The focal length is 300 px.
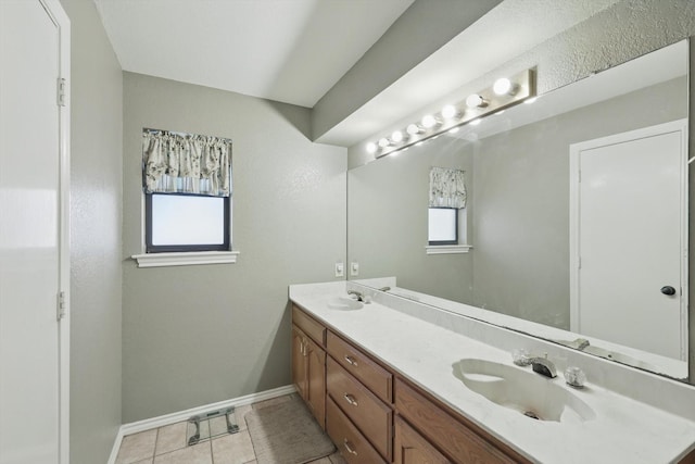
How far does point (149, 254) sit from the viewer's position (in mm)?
2148

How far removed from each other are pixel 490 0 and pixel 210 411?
9.85 ft

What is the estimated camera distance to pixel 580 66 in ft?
3.77

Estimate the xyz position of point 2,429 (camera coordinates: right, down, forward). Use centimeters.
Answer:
(-87, 50, 76)

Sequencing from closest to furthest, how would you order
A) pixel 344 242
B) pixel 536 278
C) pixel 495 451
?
pixel 495 451 → pixel 536 278 → pixel 344 242

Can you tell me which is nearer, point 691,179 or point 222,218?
point 691,179

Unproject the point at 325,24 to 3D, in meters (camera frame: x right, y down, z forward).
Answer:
(-0.12, -1.13, 1.64)

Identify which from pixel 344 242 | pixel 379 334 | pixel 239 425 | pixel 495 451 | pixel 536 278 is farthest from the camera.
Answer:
pixel 344 242

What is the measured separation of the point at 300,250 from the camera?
2.65 m

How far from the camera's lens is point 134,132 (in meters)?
2.12

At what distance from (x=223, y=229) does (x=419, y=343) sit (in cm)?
181

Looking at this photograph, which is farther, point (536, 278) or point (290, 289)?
point (290, 289)

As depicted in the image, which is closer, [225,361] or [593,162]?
[593,162]

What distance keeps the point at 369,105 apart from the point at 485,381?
64.9 inches

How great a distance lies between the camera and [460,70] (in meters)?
1.49

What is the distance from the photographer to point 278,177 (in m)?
2.57

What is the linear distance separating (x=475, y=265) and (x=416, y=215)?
599mm

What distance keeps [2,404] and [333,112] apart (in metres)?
2.19

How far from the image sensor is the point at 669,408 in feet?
3.05

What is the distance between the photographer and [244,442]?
2.00m

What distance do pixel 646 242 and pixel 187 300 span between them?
261cm

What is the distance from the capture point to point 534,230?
140 centimetres

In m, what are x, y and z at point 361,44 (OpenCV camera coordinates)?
(0.08, -1.11, 1.79)
